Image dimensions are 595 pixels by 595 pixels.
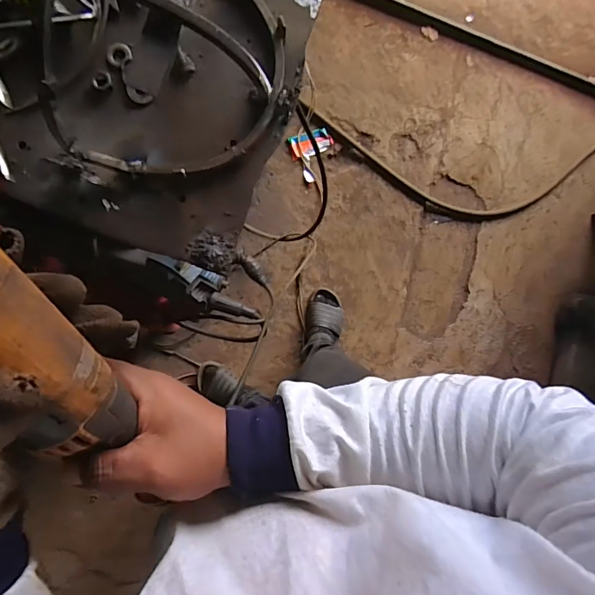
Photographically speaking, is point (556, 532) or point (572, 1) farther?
point (572, 1)

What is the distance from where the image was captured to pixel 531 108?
1.206m

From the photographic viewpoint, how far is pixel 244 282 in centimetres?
112.4

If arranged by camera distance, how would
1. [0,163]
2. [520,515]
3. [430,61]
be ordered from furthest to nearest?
1. [430,61]
2. [0,163]
3. [520,515]

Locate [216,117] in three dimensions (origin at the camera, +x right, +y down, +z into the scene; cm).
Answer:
(-8.1, -18.1, 42.5)

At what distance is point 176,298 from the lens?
931mm

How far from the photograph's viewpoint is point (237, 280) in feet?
3.663

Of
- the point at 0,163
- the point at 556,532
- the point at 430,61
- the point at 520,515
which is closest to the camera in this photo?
the point at 556,532

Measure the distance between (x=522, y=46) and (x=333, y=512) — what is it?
1397 mm

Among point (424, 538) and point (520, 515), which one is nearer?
point (424, 538)

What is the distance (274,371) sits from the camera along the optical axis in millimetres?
1167

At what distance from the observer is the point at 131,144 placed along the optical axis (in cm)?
42.0

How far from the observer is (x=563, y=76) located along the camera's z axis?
122.1 cm

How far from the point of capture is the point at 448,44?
1.196m

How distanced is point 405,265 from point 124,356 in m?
0.807

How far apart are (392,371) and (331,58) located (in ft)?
2.979

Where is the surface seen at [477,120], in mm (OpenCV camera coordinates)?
(511, -504, 1203)

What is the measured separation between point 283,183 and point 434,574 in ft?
3.637

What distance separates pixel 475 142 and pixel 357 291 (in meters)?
0.538

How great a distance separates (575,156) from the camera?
1202 mm

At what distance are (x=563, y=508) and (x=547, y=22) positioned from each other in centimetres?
148.3

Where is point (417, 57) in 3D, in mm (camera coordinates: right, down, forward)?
(343, -684, 1205)
